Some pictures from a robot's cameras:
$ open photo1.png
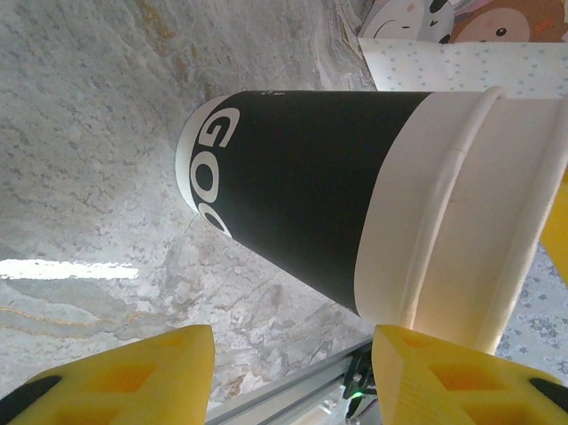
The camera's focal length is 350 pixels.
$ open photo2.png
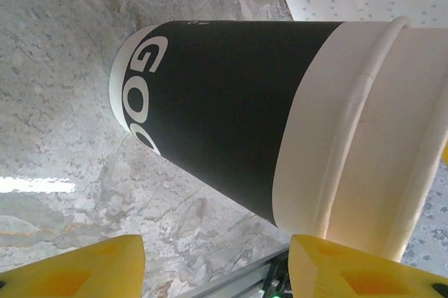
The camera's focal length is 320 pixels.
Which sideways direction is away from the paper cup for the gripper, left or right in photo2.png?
Left.
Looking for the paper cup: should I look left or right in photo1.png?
Right.
